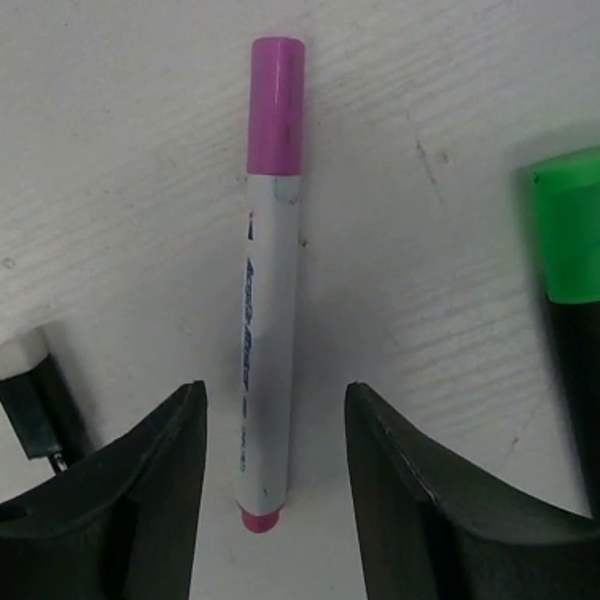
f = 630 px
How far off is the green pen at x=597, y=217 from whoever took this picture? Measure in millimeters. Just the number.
140

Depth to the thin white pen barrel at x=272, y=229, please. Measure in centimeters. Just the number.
15.2

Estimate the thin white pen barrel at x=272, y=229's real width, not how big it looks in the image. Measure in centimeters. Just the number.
1.3

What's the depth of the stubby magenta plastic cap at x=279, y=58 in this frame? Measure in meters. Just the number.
0.144

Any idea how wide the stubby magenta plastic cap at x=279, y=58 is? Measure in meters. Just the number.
0.012

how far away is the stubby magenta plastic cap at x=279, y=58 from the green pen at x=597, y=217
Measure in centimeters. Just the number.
8.1

